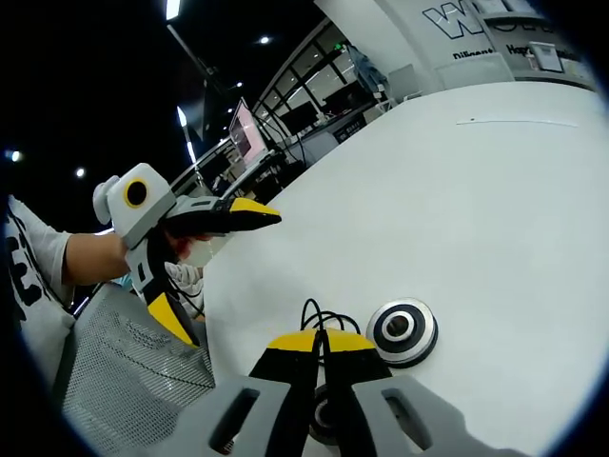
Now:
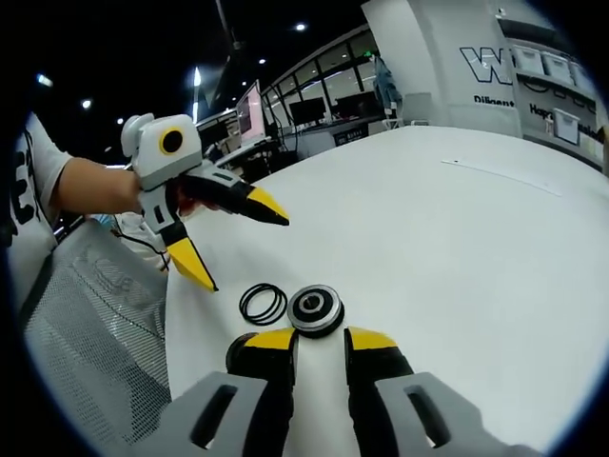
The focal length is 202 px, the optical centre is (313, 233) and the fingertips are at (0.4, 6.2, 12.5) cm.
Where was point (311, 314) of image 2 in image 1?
[398, 342]
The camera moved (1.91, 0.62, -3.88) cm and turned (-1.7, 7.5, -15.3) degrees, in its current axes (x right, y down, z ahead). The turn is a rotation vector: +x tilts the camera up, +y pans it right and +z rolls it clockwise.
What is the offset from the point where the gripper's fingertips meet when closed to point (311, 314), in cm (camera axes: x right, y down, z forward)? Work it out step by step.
Match in image 1: (398, 342)
Lens distortion: too large to triangulate
Depth ≈ 13.9 cm
Right of the camera ≈ -0.1 cm
Down from the camera ≈ 5.9 cm
From the fingertips = (right, down, depth) − fingertips = (-0.1, 5.9, 13.9) − (0.4, 6.2, 12.5) = (-0.5, -0.3, 1.4) cm
If I closed now, would that point be between the fingertips? maybe
